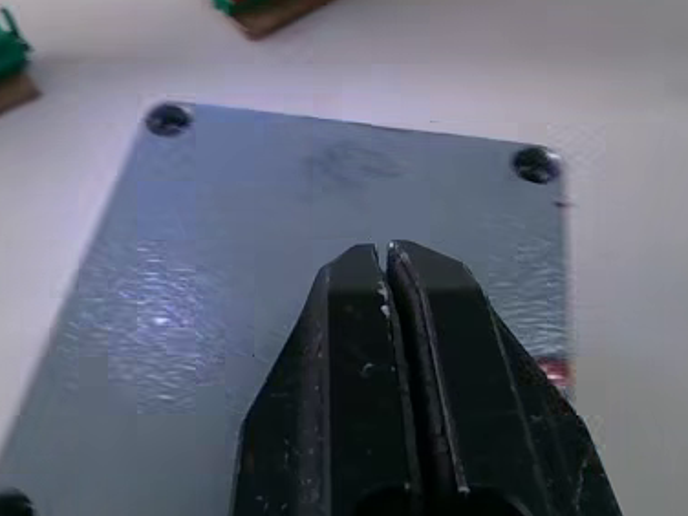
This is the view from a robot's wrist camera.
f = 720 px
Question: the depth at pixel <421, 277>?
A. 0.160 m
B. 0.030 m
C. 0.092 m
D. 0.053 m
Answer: C. 0.092 m

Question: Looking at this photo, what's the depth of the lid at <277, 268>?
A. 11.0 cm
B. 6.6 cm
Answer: A. 11.0 cm

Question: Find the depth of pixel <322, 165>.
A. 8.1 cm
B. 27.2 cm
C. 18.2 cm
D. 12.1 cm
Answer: D. 12.1 cm

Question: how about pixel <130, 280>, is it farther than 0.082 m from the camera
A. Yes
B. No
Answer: A. Yes

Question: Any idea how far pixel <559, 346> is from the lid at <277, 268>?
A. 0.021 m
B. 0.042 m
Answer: B. 0.042 m

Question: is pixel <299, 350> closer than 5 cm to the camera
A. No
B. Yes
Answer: A. No

